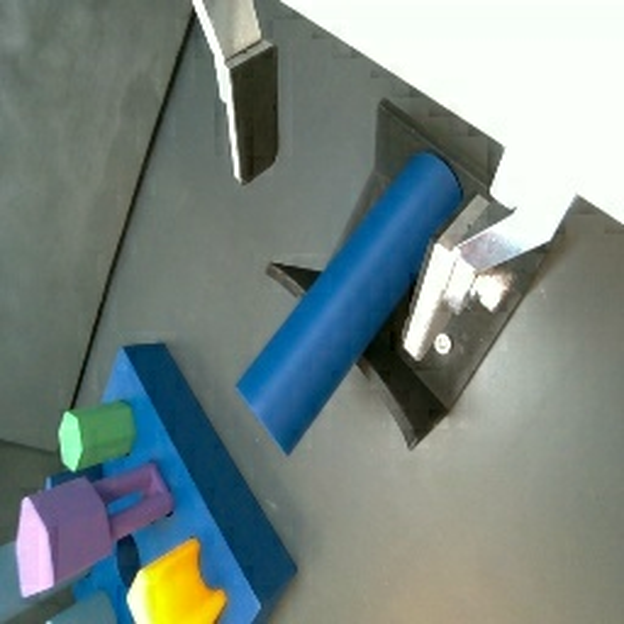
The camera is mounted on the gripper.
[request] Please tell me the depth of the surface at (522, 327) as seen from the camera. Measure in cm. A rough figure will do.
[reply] around 23 cm
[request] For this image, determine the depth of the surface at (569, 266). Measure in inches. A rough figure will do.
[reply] around 9 in
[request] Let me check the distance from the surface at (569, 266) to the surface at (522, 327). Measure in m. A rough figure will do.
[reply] around 0.04 m
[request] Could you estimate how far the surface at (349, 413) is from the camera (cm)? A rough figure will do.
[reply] around 30 cm
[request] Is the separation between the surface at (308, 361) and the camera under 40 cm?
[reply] yes
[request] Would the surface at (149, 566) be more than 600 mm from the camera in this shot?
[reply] no
